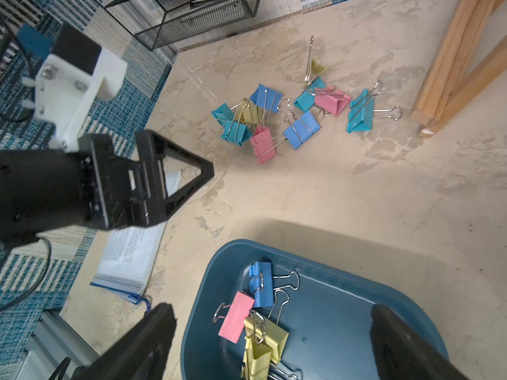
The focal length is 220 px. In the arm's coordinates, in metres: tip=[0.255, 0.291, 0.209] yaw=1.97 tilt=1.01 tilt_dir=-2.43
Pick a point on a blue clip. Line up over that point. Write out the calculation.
Blue clip: at (260, 271)
Spot straight below the gripper: (346, 317)
Offset right in the picture ≈ -0.097 m
Offset up in the picture ≈ 0.048 m
Picture right, in the arm's axes = (cos(yaw), sin(yaw)) = (cos(1.97), sin(1.97)) = (-0.389, 0.921)
Picture up, in the arm's axes = (-sin(yaw), cos(yaw)) = (-0.921, -0.389)
Move = offset right · picture right + offset up · picture up = -0.097 · (-0.389, 0.921) + 0.048 · (-0.921, -0.389) = (-0.006, -0.108) m
Target = tip + move = (0.255, 0.291) + (-0.006, -0.108) = (0.249, 0.183) m
Length of the move = √((-0.006)² + (-0.108)²) = 0.108 m
Lined up before moving (within 0.02 m)? 0.108 ≥ 0.02, so no
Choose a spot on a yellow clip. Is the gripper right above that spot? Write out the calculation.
Yellow clip: at (276, 337)
Spot straight below the gripper: (346, 317)
Offset right in the picture ≈ -0.078 m
Offset up in the picture ≈ -0.020 m
Picture right, in the arm's axes = (cos(yaw), sin(yaw)) = (cos(1.97), sin(1.97)) = (-0.389, 0.921)
Picture up, in the arm's axes = (-sin(yaw), cos(yaw)) = (-0.921, -0.389)
Move = offset right · picture right + offset up · picture up = -0.078 · (-0.389, 0.921) + (-0.020) · (-0.921, -0.389) = (0.049, -0.064) m
Target = tip + move = (0.255, 0.291) + (0.049, -0.064) = (0.304, 0.227) m
Length of the move = √(0.049² + (-0.064)²) = 0.081 m
Lined up (within 0.02 m)? 0.081 ≥ 0.02, so no
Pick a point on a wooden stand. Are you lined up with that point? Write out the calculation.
Wooden stand: at (447, 91)
Spot straight below the gripper: (346, 317)
Offset right in the picture ≈ 0.145 m
Offset up in the picture ≈ 0.205 m
Picture right, in the arm's axes = (cos(yaw), sin(yaw)) = (cos(1.97), sin(1.97)) = (-0.389, 0.921)
Picture up, in the arm's axes = (-sin(yaw), cos(yaw)) = (-0.921, -0.389)
Move = offset right · picture right + offset up · picture up = 0.145 · (-0.389, 0.921) + 0.205 · (-0.921, -0.389) = (-0.245, 0.054) m
Target = tip + move = (0.255, 0.291) + (-0.245, 0.054) = (0.010, 0.345) m
Length of the move = √((-0.245)² + 0.054²) = 0.251 m
Lined up (within 0.02 m)? 0.251 ≥ 0.02, so no
